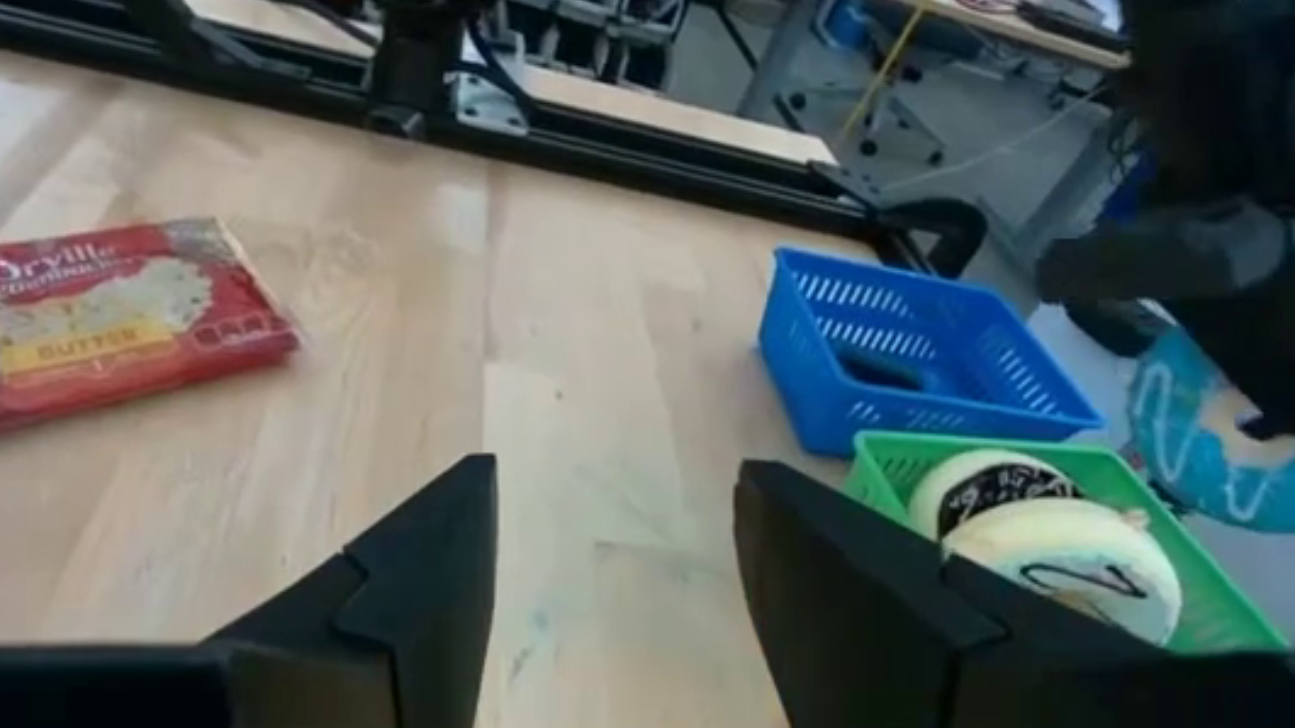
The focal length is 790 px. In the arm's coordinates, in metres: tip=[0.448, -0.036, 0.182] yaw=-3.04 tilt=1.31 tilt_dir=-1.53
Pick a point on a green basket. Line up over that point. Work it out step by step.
Green basket: at (1223, 624)
Where the gripper would land: below the picture
Offset right in the picture ≈ 0.310 m
Offset up in the picture ≈ 0.117 m
Picture right, in the arm's axes = (cos(yaw), sin(yaw)) = (cos(-3.04), sin(-3.04)) = (-0.995, -0.101)
Picture up, in the arm's axes = (-sin(yaw), cos(yaw)) = (0.101, -0.995)
Move = offset right × picture right + offset up × picture up = 0.310 × (-0.995, -0.101) + 0.117 × (0.101, -0.995) = (-0.297, -0.148) m
Goal = tip + move = (0.448, -0.036) + (-0.297, -0.148) = (0.151, -0.184) m
Distance to move = √((-0.297)² + (-0.148)²) = 0.332 m
Lined up before moving (within 0.02 m)? 0.332 ≥ 0.02, so no
